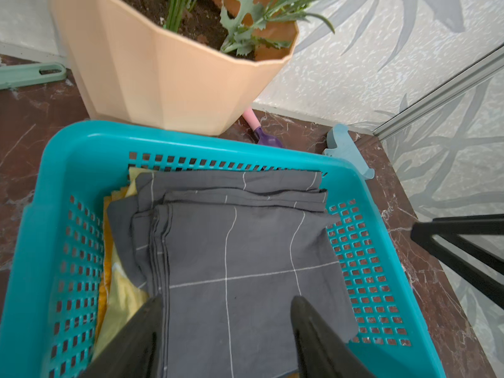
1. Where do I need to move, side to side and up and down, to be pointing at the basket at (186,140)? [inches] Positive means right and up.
(-1.4, +1.5)
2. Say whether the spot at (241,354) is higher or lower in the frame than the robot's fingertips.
lower
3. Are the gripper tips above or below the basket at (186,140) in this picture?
below
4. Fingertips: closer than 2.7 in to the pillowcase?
no
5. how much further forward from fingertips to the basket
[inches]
4.7
